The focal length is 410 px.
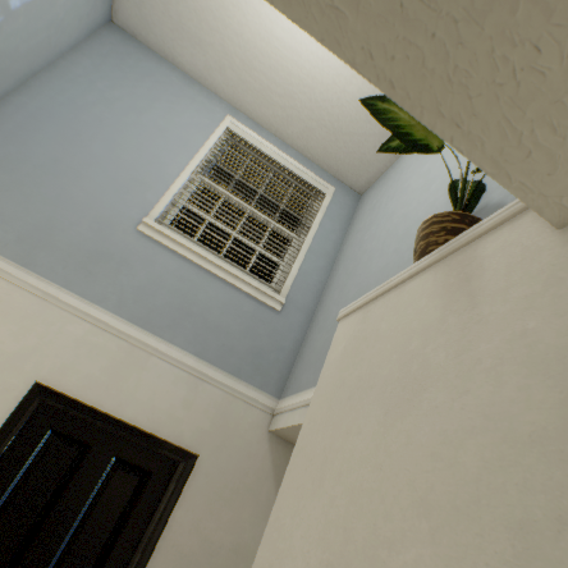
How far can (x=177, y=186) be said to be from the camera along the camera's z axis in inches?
141

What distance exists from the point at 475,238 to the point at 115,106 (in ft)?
11.6

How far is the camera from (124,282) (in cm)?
312

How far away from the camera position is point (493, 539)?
573mm

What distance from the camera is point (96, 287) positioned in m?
3.03

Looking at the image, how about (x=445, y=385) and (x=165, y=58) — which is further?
(x=165, y=58)

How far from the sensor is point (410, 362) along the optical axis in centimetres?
101

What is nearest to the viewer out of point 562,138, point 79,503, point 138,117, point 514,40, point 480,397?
point 514,40

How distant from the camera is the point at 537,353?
26.3 inches

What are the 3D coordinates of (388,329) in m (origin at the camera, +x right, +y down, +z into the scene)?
(0.32, 0.14, 1.22)

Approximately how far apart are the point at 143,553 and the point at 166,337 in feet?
4.39

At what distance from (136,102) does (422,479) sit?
391 cm

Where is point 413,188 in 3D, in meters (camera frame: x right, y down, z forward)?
(1.00, -0.73, 3.05)

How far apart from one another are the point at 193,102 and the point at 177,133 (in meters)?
0.44

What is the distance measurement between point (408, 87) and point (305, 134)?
143 inches

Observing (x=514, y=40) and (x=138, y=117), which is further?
(x=138, y=117)

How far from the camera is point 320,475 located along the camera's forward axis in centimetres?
112

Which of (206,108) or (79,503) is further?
(206,108)

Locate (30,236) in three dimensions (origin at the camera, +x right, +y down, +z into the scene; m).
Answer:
(-1.73, -0.33, 2.99)

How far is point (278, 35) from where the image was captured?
3430 millimetres

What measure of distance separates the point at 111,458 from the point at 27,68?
298 centimetres

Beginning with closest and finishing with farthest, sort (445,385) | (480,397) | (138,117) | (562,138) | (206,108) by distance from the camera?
(562,138), (480,397), (445,385), (138,117), (206,108)

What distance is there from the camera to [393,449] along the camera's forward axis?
89 centimetres
